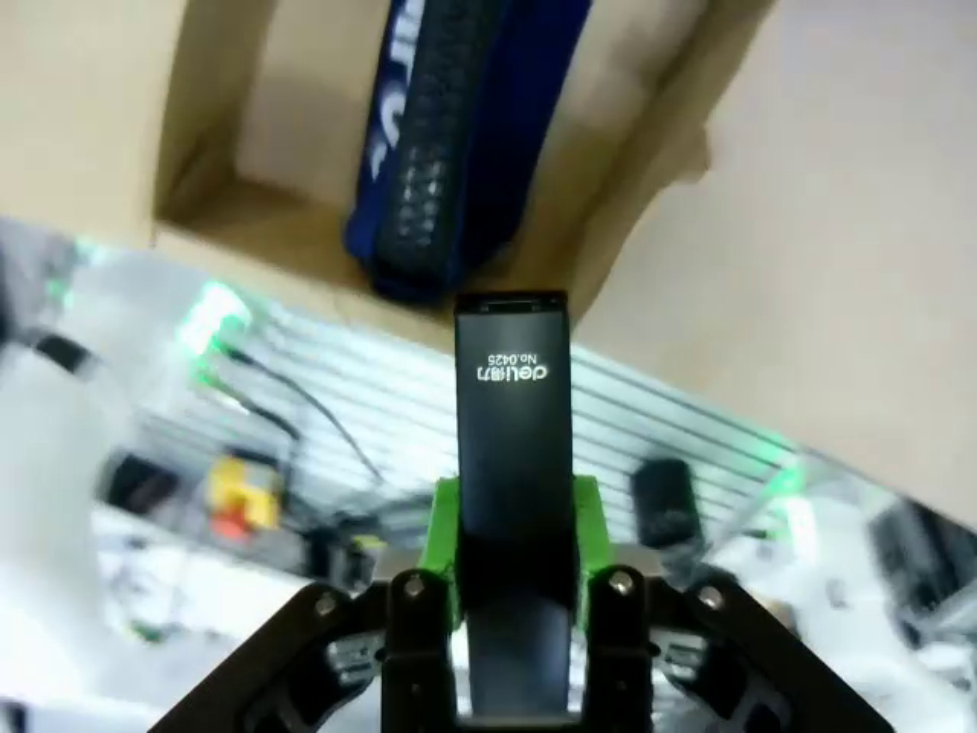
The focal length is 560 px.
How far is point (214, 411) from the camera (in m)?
0.584
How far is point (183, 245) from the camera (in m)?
0.199
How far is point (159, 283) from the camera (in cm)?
39.1
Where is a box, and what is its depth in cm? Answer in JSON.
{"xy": [208, 138], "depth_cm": 21.2}
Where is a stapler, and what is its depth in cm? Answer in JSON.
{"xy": [516, 457], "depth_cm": 13.4}
